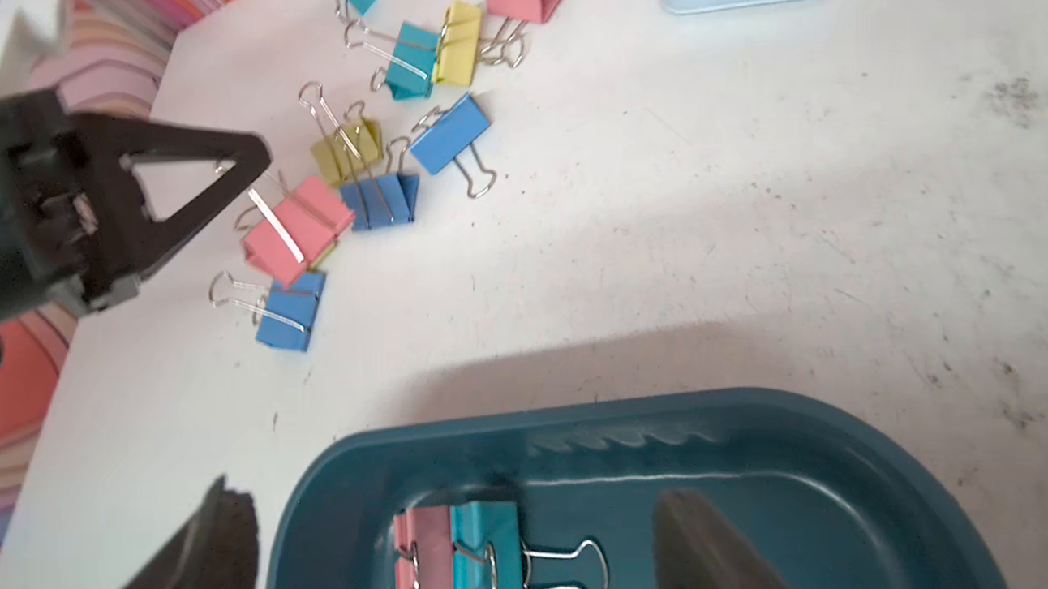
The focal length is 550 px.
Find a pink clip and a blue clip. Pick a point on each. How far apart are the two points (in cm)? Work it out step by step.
Pink clip: at (423, 543), depth ≈ 24.8 cm
Blue clip: at (451, 131), depth ≈ 36.0 cm
Gap in the image plane ≈ 19.2 cm
Depth gap = 36.0 - 24.8 = 11.2 cm
Total distance = √(gap in the image plane² + depth gap²) = √(19.2² + 11.2²) = 22.2 cm
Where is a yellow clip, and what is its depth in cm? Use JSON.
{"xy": [461, 23], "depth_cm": 38.2}
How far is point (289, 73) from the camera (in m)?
0.540
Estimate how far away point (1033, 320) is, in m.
0.189
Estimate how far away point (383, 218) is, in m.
0.374
